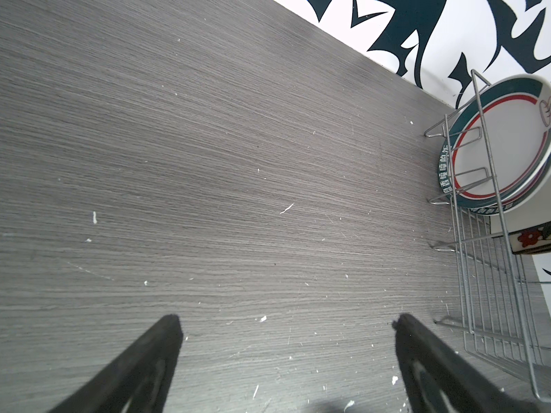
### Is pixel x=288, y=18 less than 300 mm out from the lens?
No

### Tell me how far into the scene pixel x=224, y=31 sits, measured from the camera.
313 mm

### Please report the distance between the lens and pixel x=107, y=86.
229 mm

